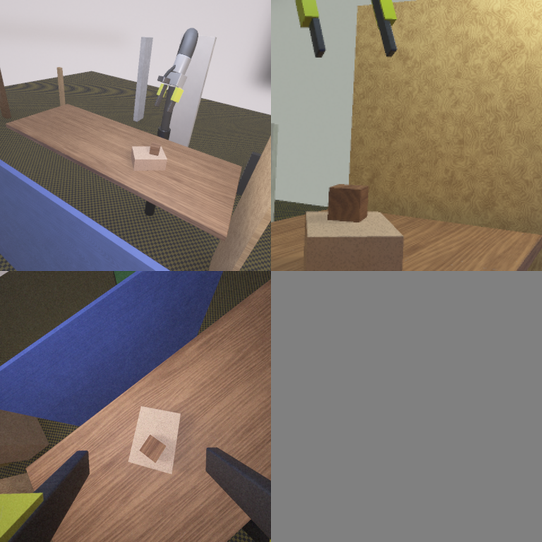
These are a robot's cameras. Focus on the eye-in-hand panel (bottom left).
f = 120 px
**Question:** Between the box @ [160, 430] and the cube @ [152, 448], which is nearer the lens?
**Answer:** the cube

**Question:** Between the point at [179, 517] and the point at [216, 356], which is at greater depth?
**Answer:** the point at [216, 356]

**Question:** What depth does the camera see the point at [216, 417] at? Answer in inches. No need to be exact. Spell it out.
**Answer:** sixteen inches

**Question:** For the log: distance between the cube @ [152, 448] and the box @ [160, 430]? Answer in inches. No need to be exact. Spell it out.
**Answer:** three inches

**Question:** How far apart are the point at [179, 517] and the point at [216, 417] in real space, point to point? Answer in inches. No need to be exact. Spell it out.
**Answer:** thirteen inches

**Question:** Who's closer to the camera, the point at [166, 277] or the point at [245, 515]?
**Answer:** the point at [245, 515]

